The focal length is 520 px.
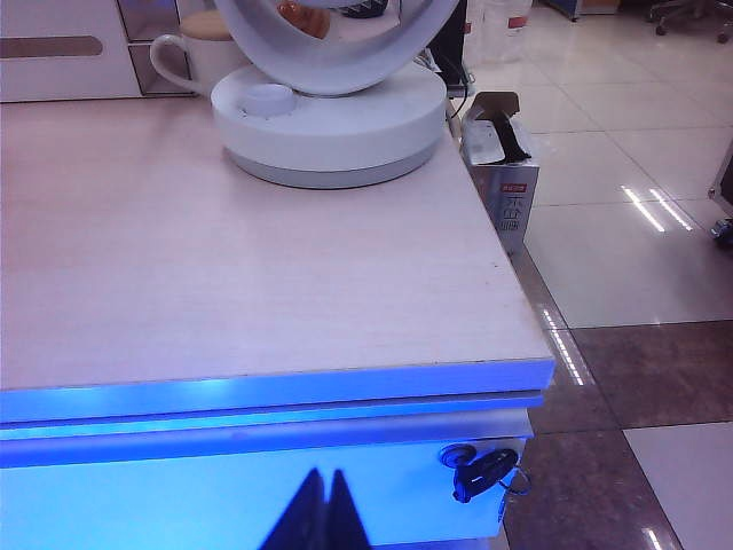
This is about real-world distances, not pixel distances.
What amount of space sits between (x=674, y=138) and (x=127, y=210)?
2.417 meters

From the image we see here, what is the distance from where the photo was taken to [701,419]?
111.5 cm

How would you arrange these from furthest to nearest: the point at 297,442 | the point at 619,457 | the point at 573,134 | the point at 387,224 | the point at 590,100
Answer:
1. the point at 590,100
2. the point at 573,134
3. the point at 619,457
4. the point at 387,224
5. the point at 297,442

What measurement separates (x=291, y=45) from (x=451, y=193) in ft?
0.603

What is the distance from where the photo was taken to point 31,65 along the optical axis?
545mm

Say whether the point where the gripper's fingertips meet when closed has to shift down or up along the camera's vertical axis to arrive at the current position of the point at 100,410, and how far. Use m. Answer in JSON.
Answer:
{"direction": "down", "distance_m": 0.033}

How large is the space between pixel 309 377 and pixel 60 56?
19.24 inches

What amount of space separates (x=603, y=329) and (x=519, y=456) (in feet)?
3.700

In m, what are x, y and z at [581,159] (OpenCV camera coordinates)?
(0.830, -0.453, 2.086)

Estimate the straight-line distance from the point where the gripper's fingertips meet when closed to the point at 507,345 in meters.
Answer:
0.202

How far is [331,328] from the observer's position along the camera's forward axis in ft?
0.958

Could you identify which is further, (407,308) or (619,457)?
(619,457)

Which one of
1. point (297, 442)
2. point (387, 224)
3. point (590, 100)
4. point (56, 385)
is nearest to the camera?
point (56, 385)

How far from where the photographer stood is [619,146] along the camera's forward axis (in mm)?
2179

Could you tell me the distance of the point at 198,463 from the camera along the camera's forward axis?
30.0 cm

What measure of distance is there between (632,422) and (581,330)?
0.279m

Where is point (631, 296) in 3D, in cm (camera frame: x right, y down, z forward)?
(70.8, 6.2, 143.4)

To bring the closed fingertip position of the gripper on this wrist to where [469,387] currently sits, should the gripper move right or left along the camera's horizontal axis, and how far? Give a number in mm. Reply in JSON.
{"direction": "right", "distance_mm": 61}

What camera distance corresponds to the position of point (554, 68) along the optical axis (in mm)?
2976

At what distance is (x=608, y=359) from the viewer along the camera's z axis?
1.256 m

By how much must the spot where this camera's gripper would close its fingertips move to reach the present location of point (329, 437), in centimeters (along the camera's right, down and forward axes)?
(-1.6, 5.5, 20.0)

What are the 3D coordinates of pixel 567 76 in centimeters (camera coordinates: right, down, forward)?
(106.4, -107.9, 286.7)

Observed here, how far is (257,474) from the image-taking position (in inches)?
12.31

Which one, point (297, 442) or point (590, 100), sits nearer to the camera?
point (297, 442)

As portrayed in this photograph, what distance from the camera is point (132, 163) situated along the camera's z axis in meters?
0.452

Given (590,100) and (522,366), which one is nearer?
(522,366)

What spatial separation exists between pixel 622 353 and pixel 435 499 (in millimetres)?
1080
